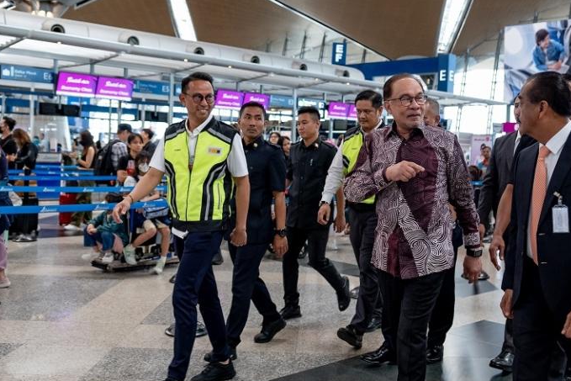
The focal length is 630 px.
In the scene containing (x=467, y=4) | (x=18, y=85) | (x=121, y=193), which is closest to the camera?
(x=121, y=193)

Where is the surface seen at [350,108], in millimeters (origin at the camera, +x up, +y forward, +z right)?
(3190, 24495, 2514)

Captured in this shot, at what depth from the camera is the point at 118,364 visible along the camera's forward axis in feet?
13.3

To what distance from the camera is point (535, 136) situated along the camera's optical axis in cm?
231

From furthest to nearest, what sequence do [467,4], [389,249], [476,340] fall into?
1. [467,4]
2. [476,340]
3. [389,249]

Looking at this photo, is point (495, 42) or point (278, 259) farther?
point (495, 42)

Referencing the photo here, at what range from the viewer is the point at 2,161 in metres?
7.13

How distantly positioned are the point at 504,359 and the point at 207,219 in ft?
7.14

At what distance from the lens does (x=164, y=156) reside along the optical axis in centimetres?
356

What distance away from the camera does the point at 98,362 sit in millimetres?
4111

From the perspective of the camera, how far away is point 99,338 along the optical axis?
466cm

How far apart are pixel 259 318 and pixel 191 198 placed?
7.40 feet

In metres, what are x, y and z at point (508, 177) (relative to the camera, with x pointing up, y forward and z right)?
(0.08, 3.97, 1.41)

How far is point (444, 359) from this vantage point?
4.30 m

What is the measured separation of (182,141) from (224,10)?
40.0 m

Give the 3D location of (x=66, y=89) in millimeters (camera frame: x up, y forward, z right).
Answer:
(2654, 16736, -5763)

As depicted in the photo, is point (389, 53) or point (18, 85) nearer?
point (18, 85)

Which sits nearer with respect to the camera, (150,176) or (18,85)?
(150,176)

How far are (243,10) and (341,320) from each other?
3818 cm

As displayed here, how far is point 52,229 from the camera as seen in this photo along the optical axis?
1134cm

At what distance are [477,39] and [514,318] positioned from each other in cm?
3896

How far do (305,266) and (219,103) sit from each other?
12332 mm

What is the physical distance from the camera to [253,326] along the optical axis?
16.9 ft
